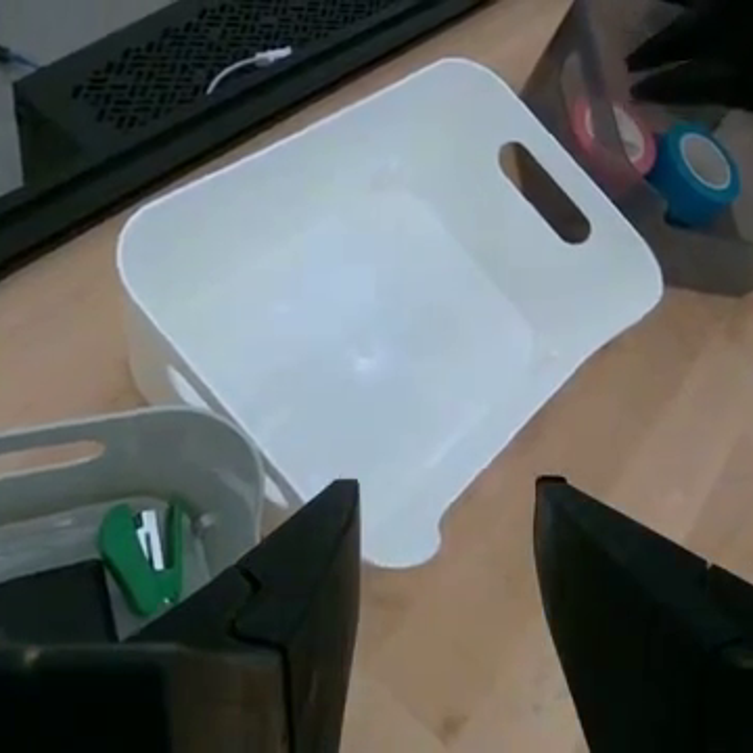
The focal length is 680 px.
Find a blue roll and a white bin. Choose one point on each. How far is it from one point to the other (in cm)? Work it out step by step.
Blue roll: pixel (697, 178), depth: about 42.3 cm
White bin: pixel (371, 310), depth: about 32.1 cm
Gap across the image: about 22.5 cm
Depth gap = 42.3 - 32.1 = 10.2 cm
Distance = sqrt(gap across the image^2 + depth gap^2) = sqrt(22.5^2 + 10.2^2) = 24.7 cm
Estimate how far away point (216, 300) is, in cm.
29.0
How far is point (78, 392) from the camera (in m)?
0.260
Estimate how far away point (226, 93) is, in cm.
32.5
